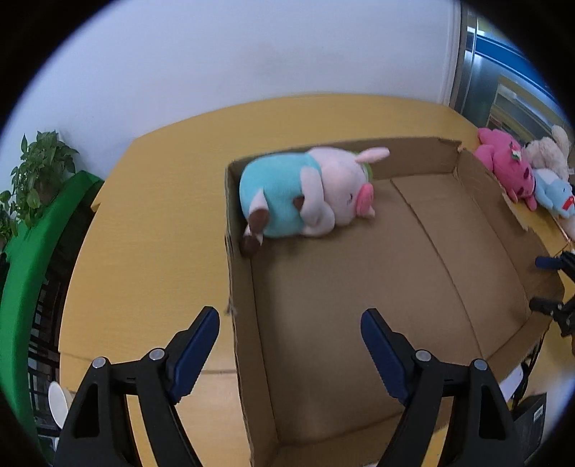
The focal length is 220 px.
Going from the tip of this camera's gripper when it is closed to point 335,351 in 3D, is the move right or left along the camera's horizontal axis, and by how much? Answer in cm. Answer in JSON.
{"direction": "right", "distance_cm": 4.8}

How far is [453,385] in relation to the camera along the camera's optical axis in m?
0.052

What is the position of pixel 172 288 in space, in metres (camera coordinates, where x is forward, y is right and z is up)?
(0.266, -0.158, -0.054)

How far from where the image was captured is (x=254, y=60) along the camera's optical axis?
51.7 cm

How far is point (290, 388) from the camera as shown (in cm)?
18.7

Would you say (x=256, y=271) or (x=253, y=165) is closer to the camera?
(x=253, y=165)

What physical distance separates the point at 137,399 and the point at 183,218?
28.9cm

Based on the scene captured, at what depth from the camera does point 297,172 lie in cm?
22.1

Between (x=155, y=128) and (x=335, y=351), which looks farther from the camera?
(x=155, y=128)

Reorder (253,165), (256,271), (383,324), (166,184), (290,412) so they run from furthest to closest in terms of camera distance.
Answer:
1. (166,184)
2. (256,271)
3. (253,165)
4. (290,412)
5. (383,324)

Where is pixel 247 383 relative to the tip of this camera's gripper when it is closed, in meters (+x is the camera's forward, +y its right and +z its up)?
(0.010, -0.031, -0.066)

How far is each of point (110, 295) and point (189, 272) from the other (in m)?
0.160

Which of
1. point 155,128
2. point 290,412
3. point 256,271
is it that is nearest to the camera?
point 290,412

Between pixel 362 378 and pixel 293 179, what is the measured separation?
21.8cm

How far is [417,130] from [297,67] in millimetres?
443

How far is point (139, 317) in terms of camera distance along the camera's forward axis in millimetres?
243

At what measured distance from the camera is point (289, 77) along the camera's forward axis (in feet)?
1.928

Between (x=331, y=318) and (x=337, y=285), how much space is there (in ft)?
0.129

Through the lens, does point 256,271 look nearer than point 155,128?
Yes

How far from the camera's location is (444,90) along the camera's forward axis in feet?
1.943

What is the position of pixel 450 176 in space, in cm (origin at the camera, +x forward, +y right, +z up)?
(34.0, 32.7, 14.5)

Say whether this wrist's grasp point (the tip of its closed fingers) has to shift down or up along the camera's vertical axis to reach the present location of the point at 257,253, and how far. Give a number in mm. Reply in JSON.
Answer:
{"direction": "up", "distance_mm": 29}

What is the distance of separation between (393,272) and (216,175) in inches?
13.71

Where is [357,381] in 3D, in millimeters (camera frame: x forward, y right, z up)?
(185, 69, -134)

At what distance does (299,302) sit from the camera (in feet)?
0.780

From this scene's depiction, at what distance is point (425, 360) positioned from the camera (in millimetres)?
64

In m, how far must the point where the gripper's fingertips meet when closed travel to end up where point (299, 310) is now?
0.108
